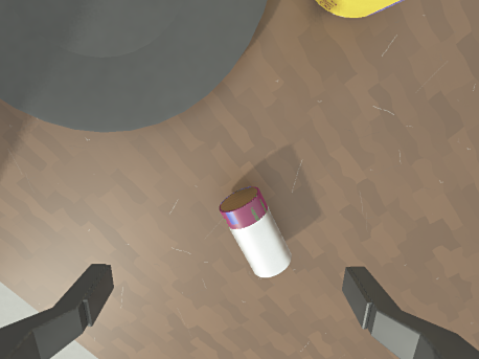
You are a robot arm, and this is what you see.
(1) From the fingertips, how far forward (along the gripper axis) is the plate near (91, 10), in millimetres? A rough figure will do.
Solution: 100 millimeters
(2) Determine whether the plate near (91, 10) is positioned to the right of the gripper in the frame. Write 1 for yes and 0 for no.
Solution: 0
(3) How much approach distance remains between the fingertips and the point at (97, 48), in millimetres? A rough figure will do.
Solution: 100 millimeters
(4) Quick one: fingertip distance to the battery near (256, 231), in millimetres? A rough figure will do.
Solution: 76 millimeters
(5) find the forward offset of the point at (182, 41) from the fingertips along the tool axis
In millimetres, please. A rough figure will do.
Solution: 95 millimeters
